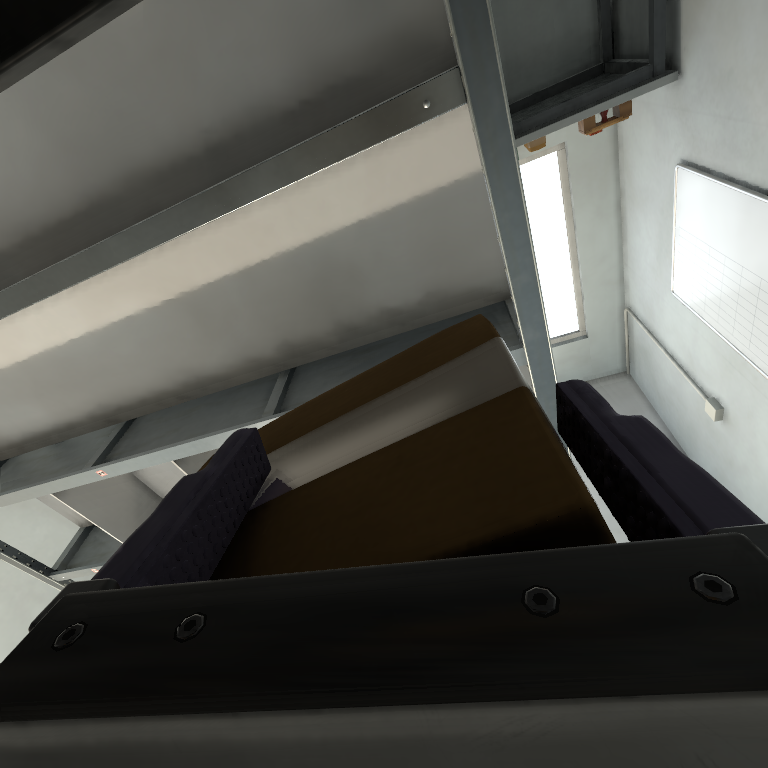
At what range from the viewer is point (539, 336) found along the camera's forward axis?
67.3cm

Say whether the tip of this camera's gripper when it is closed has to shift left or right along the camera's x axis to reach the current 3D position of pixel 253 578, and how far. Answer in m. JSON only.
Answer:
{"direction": "left", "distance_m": 0.029}

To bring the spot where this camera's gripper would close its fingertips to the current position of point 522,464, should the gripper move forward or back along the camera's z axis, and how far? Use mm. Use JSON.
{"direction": "back", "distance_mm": 68}

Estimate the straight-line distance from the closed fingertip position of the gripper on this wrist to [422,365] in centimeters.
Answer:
3.4

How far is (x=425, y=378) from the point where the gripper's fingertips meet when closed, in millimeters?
22

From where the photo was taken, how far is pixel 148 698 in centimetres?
5.1

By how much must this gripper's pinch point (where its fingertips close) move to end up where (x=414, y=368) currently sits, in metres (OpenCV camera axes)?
(0.006, -0.024, 0.023)

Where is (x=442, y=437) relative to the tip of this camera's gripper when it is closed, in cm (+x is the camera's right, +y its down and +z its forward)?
(0.9, -0.2, -4.1)

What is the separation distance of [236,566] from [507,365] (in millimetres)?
100

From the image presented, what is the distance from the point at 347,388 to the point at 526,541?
14.5cm

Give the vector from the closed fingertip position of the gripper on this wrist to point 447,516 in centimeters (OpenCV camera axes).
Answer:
(0.6, 1.0, -6.9)

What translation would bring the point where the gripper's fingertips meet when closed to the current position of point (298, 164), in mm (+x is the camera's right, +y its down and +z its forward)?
(-121, -308, 381)

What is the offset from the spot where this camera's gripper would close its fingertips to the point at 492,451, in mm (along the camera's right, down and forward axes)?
(18, -1, -59)

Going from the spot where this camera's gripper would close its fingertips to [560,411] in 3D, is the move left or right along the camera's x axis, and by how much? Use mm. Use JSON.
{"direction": "right", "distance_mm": 53}

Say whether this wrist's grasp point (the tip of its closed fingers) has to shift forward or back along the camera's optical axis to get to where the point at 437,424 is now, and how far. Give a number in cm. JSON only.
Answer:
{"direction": "back", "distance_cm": 3.2}

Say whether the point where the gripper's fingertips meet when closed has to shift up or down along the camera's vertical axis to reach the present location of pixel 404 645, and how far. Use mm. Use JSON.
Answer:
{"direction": "down", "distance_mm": 16}

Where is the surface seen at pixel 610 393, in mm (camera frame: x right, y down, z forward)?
(1645, 69, 2913)

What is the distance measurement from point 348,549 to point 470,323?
12.8cm

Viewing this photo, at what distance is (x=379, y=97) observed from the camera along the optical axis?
1.918 ft

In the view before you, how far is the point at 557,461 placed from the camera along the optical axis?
79 millimetres
